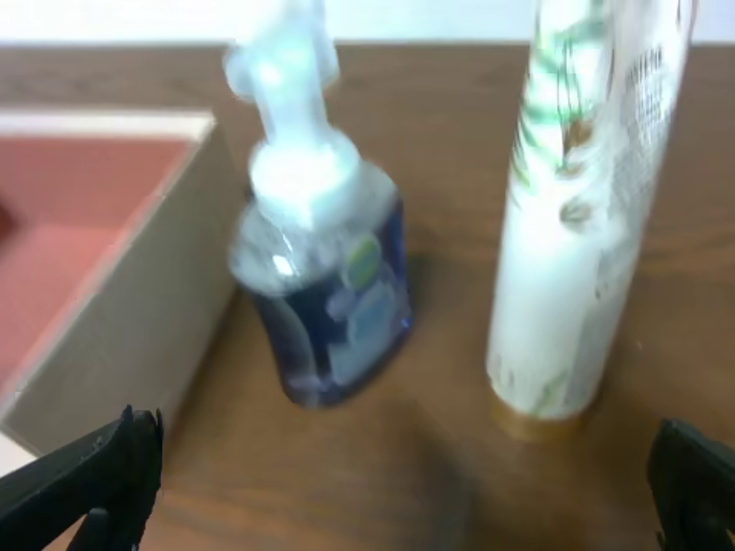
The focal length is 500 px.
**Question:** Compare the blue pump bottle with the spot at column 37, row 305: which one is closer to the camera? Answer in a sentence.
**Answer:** The blue pump bottle is closer.

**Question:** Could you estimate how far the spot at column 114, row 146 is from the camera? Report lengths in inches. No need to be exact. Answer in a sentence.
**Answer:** Its depth is about 12 inches.

